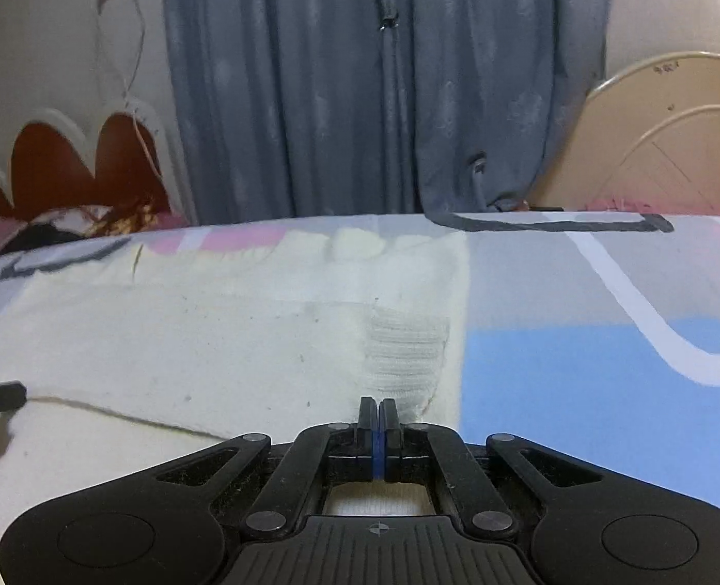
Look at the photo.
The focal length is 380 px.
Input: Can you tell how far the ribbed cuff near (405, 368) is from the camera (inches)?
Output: about 7 in
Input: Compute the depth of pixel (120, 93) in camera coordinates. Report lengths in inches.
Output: about 42 in
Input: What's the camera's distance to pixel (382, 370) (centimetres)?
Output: about 17 cm
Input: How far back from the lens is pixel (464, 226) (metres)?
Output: about 0.29 m
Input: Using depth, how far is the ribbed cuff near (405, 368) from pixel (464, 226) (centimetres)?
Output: about 16 cm
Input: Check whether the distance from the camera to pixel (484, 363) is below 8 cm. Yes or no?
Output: no
